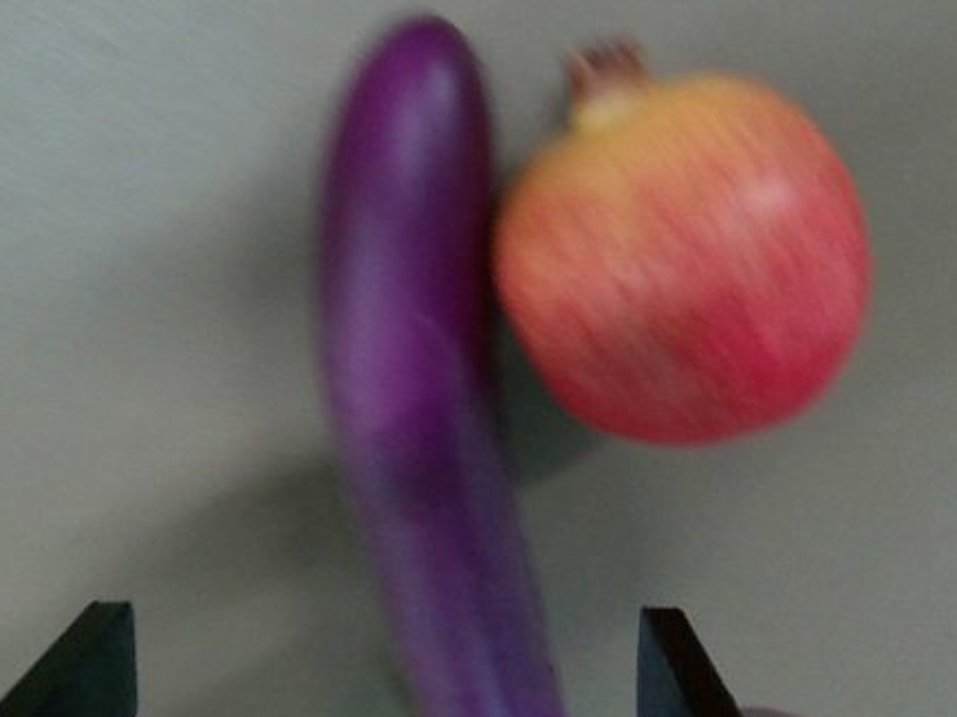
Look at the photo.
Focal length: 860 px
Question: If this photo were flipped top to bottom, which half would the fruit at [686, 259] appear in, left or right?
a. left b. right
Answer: b. right

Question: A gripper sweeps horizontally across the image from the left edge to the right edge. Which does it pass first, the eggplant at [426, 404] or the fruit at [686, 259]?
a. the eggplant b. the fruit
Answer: a. the eggplant

